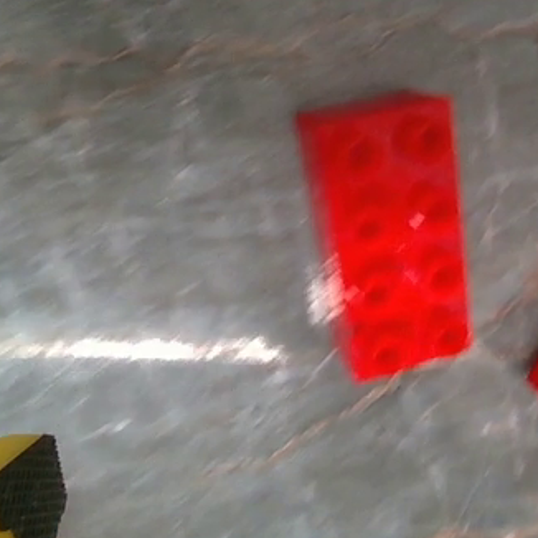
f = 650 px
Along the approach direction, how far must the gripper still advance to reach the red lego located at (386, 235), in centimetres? Around 6.1 cm
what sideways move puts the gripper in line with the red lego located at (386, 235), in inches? 0.6 in to the right
